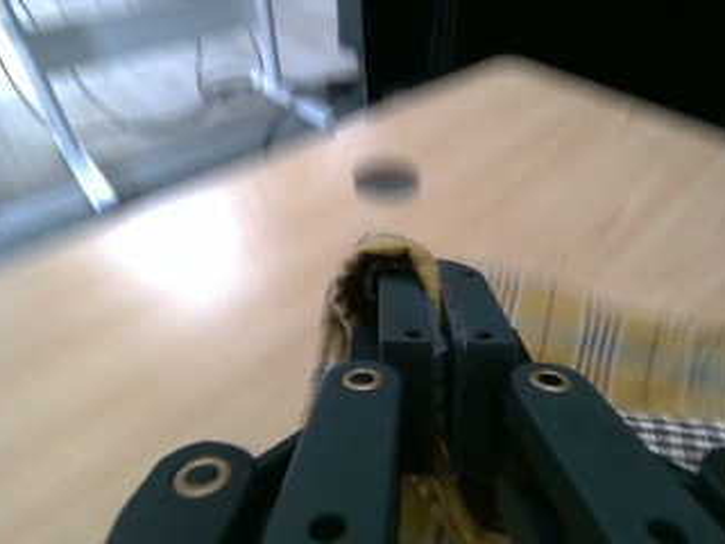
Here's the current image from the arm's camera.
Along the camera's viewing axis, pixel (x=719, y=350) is 23.8 centimeters out.
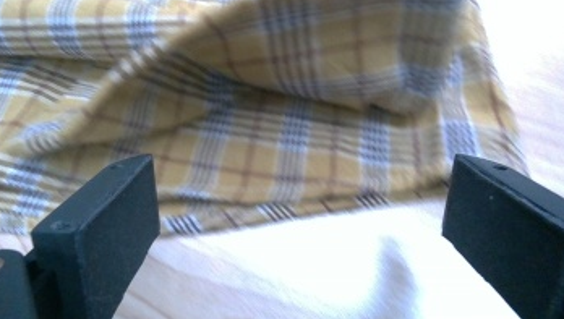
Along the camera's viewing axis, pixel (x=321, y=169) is 13.8 centimeters out.
